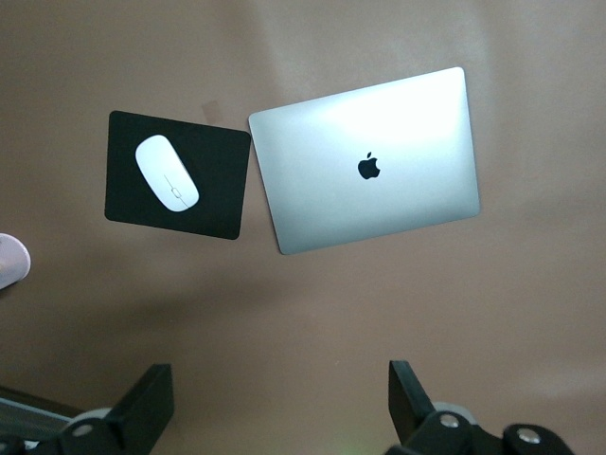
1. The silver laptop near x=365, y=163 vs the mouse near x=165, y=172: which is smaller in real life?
The mouse
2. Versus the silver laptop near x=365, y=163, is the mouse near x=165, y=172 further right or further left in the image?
Left
